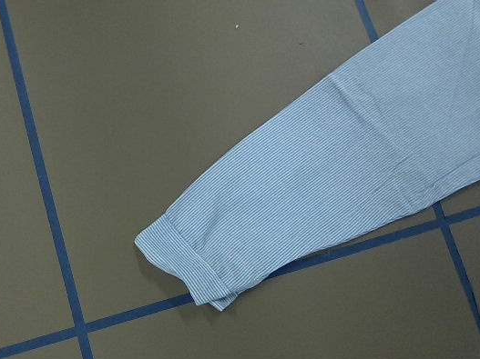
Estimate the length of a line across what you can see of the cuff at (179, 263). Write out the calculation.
True size: about 10.0 cm
Opposite edges: (147, 227), (212, 300)
Size in the image = sqrt((212 - 147)^2 + (300 - 227)^2) = 98 px
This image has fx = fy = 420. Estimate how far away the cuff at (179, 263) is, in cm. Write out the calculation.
Distance from the camera = focal length * true size / size in the image = 420 * 10.0 / 98 = 42.9 cm
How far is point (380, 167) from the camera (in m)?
0.466
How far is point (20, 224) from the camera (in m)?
0.439
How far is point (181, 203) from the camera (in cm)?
44.7
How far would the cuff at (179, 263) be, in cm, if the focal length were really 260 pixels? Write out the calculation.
Distance from the camera = focal length * true size / size in the image = 260 * 10.0 / 98 = 26.5 cm
